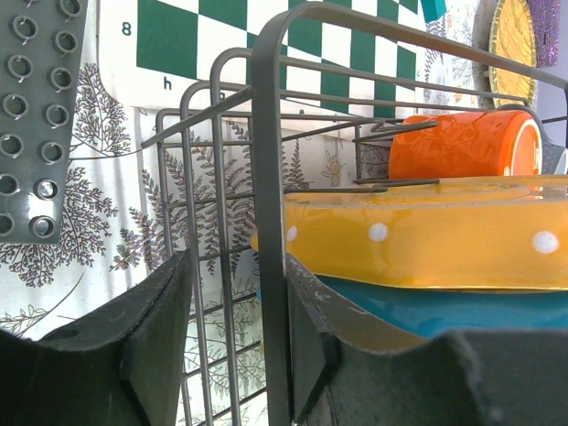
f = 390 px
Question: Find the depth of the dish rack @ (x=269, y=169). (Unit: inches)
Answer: 4.7 inches

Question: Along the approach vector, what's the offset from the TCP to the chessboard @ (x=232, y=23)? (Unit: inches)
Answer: 6.2 inches

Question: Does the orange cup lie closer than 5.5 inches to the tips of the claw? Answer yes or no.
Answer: no

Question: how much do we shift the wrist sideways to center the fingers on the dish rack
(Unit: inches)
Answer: right: 0.4 inches

